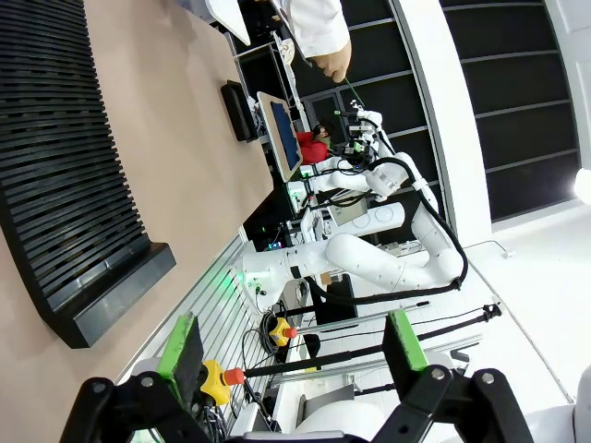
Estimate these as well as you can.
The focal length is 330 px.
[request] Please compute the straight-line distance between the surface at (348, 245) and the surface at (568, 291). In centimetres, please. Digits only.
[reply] 371.6
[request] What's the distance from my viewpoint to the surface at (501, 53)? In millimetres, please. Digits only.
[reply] 4038
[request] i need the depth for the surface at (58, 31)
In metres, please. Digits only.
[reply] 0.259
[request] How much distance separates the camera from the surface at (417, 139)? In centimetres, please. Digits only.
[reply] 486.7
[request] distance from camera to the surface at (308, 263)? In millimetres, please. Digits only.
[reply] 1057
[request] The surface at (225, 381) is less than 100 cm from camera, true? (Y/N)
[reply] Y
